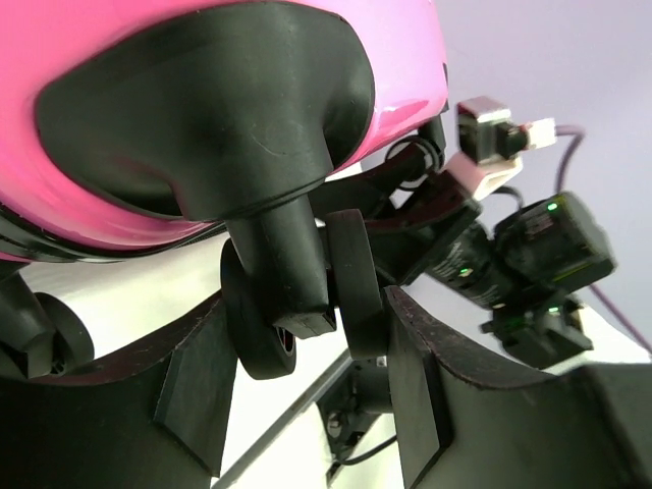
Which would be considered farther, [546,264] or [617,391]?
[546,264]

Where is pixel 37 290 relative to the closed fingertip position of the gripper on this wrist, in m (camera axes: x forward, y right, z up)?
(0.097, -0.177, -0.009)

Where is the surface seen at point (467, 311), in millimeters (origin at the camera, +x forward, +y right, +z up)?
(766, 266, -117)

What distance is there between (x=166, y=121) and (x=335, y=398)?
0.491 meters

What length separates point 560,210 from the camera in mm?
285

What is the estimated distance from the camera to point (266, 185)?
4.01 inches

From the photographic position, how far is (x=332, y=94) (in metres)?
0.111

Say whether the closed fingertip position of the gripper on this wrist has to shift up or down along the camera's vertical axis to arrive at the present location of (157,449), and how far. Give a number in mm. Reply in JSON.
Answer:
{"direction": "down", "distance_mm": 21}

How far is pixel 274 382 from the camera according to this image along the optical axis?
43.2cm

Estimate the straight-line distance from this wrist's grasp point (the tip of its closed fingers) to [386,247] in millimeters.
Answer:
138

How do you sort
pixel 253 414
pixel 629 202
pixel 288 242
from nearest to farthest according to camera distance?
pixel 288 242, pixel 253 414, pixel 629 202

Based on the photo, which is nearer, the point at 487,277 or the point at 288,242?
the point at 288,242

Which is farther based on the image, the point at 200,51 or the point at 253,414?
the point at 253,414

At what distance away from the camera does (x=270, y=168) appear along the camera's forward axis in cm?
10.1

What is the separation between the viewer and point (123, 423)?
6.2cm

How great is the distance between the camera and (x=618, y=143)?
0.615 metres

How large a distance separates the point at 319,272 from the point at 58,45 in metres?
0.083

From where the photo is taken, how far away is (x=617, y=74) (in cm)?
59.8

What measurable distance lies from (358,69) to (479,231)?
22.7cm

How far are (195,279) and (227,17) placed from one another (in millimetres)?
301

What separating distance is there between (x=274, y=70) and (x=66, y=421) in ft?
0.263

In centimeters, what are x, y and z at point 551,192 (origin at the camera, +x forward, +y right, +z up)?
(66.7, 37.6, 9.8)

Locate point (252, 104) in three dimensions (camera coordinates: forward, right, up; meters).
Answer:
(0.094, -0.018, 0.035)

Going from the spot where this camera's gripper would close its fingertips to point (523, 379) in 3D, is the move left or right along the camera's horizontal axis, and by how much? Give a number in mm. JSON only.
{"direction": "right", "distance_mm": 36}

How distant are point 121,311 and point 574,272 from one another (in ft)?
1.111

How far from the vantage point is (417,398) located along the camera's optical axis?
0.094m

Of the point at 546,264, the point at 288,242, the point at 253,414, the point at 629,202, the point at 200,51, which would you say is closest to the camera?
the point at 200,51
